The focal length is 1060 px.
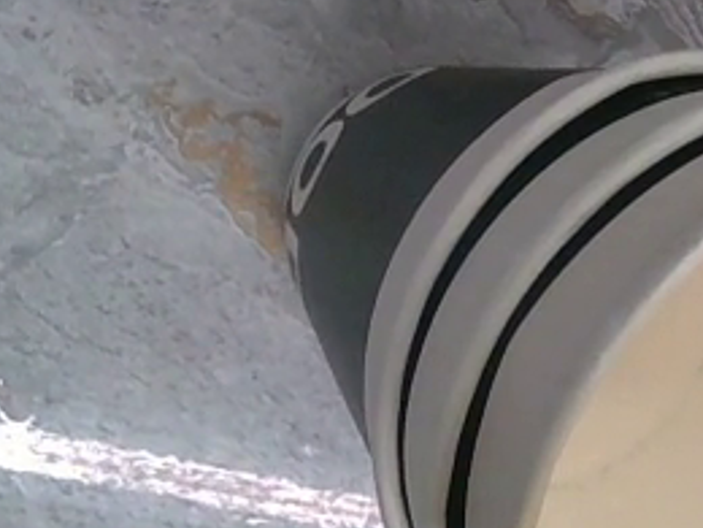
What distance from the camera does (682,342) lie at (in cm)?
16.2

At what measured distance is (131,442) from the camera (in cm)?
24.1

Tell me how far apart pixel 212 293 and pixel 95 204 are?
31 mm

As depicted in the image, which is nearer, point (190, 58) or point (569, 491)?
point (569, 491)

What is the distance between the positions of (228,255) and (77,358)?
0.038 m

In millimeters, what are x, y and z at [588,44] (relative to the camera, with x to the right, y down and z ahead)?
(54, -50, 238)

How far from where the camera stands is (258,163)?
0.754 ft

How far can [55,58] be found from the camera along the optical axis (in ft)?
0.707

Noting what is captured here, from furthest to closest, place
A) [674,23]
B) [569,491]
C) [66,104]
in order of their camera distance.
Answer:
[674,23], [66,104], [569,491]

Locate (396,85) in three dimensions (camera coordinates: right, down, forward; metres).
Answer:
(0.009, -0.035, 0.210)

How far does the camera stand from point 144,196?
0.744ft

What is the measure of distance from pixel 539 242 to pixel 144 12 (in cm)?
14.0

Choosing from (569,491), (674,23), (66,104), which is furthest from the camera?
(674,23)

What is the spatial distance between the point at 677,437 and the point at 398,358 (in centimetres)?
6.7

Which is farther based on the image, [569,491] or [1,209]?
[1,209]

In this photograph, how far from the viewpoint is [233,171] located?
229 millimetres

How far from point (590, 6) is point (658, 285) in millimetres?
166

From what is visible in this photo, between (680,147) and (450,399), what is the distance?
32mm

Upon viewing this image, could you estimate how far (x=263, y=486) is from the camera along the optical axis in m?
0.251

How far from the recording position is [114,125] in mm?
221

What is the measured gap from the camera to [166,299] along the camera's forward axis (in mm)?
234

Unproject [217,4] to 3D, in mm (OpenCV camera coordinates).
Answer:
(-27, -53, 219)
